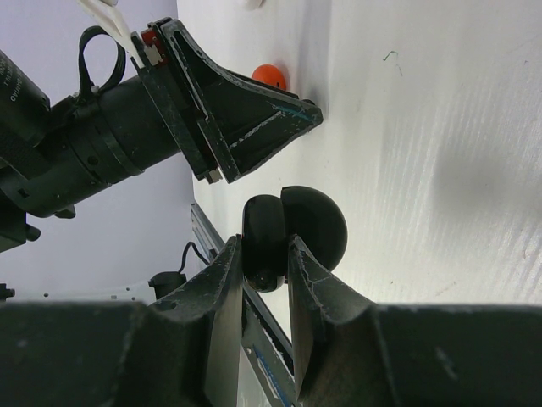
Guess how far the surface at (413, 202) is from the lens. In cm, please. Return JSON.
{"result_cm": 18.5}

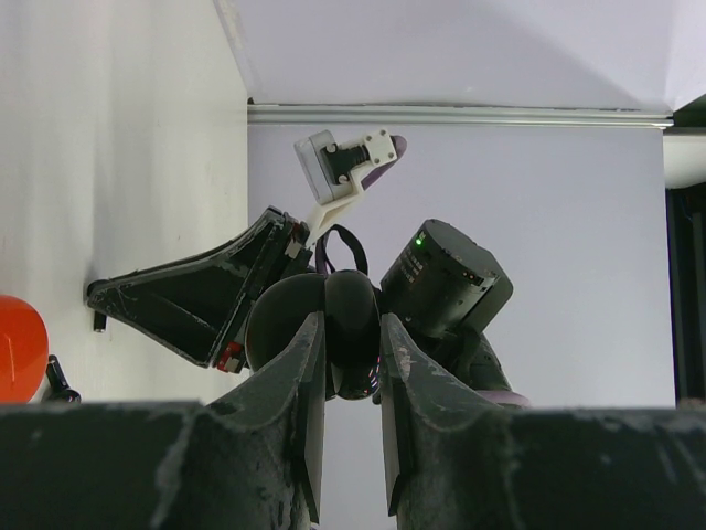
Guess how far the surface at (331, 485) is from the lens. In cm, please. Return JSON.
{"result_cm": 85.8}

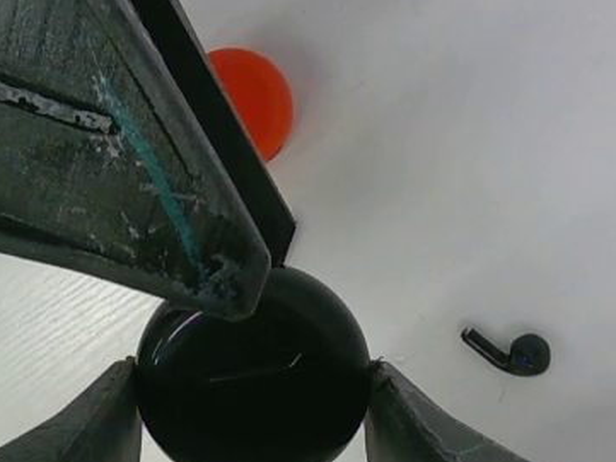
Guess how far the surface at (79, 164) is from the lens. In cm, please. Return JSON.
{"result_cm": 10.2}

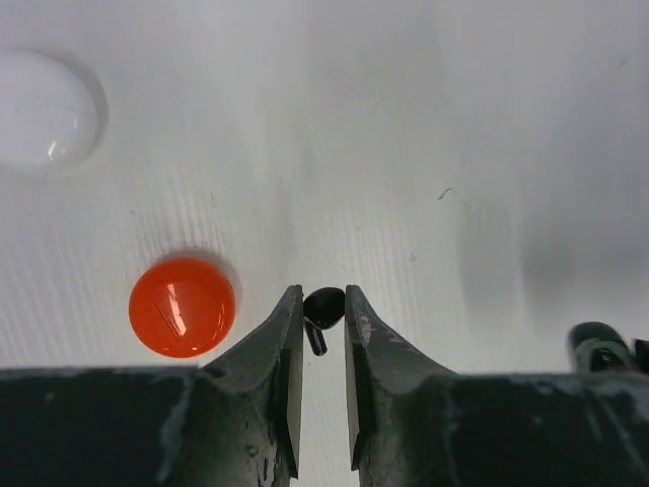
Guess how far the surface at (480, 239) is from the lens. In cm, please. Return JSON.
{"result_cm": 22.3}

